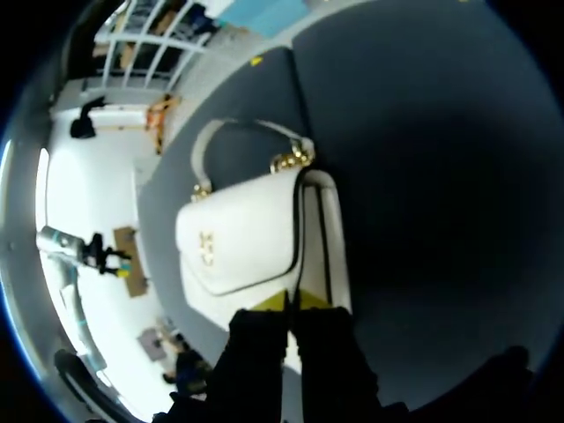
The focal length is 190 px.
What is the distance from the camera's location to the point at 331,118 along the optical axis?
0.127 metres

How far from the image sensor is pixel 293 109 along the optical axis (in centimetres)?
14.6

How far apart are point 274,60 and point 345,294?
0.236 m

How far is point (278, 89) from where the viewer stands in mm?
152

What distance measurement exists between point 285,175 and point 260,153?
0.245ft

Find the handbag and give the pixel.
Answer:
(242, 239)

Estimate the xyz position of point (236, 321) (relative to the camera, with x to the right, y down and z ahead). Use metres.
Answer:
(-0.026, 0.048, 0.078)

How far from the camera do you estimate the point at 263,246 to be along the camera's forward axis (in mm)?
124

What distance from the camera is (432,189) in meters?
0.093

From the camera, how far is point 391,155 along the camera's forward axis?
10.7 centimetres

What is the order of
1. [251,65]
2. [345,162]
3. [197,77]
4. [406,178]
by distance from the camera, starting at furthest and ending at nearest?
[197,77], [251,65], [345,162], [406,178]

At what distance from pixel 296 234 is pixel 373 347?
0.128 metres

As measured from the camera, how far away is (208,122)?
232 millimetres

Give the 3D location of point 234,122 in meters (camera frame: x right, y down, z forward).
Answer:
(-0.064, -0.111, 0.186)

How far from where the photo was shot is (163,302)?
0.750 metres

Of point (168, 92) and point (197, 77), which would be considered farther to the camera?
point (168, 92)

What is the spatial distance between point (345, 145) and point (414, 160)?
51mm

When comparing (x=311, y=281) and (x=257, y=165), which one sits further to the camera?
(x=257, y=165)
